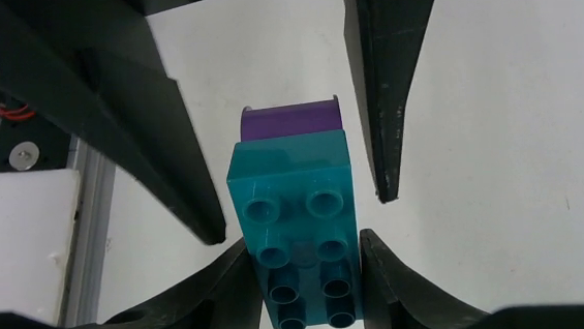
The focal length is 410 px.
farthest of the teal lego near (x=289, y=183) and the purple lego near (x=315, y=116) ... purple lego
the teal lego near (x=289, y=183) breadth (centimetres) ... 3.1
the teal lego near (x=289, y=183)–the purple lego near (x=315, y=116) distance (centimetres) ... 3.1
